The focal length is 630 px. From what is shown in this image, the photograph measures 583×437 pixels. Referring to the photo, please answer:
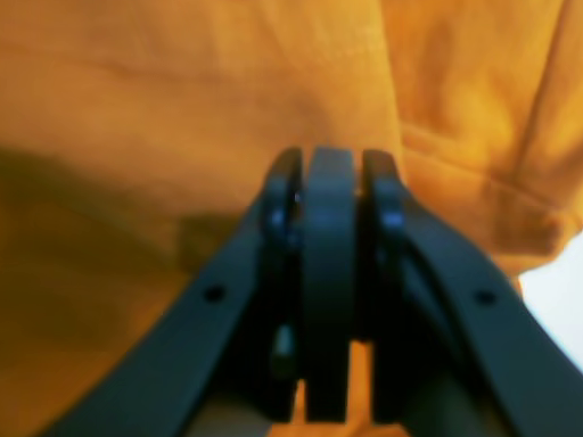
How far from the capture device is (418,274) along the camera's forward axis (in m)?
0.088

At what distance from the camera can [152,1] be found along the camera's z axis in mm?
147

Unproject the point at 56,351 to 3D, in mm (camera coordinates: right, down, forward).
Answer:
(-59, 34, 162)

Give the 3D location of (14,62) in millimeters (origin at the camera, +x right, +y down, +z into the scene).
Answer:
(-62, -35, 150)

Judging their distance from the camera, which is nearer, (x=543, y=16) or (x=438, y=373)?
(x=438, y=373)

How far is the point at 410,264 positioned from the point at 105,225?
91 millimetres

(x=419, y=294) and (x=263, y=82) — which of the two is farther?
(x=263, y=82)

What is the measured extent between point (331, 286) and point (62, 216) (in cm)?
9.2

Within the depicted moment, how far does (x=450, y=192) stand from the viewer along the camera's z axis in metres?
0.156

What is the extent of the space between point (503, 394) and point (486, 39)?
0.110m

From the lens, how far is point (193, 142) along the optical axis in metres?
0.152

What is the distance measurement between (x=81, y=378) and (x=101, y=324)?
1.5 cm

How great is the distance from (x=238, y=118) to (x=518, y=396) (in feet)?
0.342

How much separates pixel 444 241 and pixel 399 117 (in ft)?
0.222

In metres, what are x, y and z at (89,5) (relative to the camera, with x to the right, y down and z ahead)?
(-0.045, -0.048, 0.147)

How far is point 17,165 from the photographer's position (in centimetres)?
15.4

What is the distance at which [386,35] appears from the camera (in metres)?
0.149

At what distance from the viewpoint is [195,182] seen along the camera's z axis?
0.499ft

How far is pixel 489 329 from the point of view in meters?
0.073

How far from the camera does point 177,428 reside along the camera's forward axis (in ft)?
0.208
